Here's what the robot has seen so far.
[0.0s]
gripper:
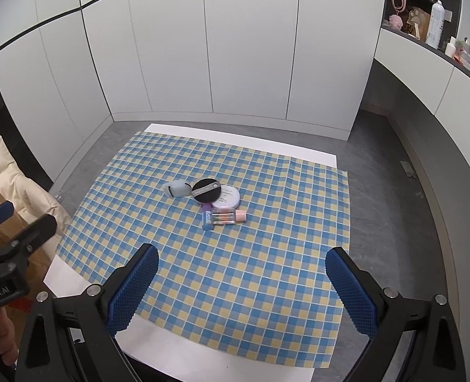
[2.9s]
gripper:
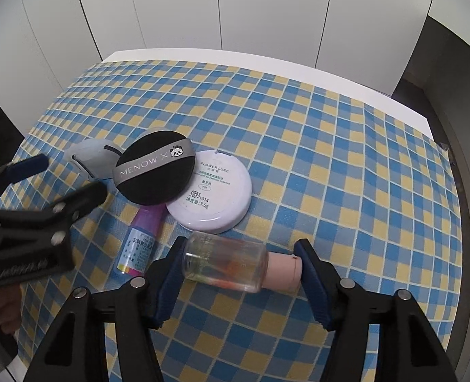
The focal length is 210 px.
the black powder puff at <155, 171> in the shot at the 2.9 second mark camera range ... 116 mm
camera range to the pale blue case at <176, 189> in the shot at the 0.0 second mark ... 392 mm
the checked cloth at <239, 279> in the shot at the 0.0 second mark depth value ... 311 mm
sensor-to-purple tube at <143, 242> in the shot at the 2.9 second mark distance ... 112 mm
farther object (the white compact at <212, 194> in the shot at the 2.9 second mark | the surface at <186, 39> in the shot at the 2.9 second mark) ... the surface at <186, 39> in the shot at the 2.9 second mark
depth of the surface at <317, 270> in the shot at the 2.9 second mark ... 83 mm
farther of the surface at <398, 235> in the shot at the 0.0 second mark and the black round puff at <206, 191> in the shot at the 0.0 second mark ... the surface at <398, 235> in the shot at the 0.0 second mark
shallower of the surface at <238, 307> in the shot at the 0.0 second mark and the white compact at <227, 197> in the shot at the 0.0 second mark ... the surface at <238, 307> in the shot at the 0.0 second mark
